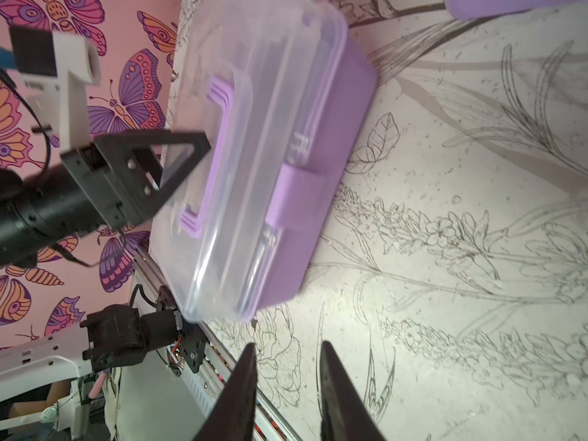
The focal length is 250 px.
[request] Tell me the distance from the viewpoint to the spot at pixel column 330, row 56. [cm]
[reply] Somewhere near 17.2 centimeters.
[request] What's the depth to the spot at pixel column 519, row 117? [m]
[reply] The depth is 0.175 meters.
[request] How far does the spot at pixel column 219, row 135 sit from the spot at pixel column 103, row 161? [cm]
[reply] About 8.9 centimeters.
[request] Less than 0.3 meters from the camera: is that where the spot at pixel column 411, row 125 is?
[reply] Yep.
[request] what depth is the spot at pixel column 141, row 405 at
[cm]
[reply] I'd estimate 62.8 centimeters.
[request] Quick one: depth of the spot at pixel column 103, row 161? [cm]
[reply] The depth is 18.3 centimeters.
